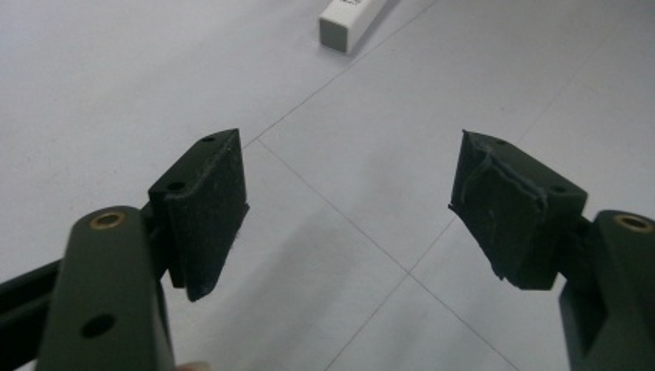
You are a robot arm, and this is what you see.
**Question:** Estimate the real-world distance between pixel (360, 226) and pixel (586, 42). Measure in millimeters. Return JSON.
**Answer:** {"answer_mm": 178}

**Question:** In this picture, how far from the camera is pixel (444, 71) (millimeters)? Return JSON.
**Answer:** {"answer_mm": 184}

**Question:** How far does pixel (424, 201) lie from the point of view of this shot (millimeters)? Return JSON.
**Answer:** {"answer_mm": 147}

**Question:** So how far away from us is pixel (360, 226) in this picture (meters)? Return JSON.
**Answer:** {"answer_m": 0.142}

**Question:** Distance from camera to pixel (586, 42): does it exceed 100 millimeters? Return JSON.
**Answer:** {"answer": true}

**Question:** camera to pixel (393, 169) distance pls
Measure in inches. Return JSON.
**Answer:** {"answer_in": 6.1}

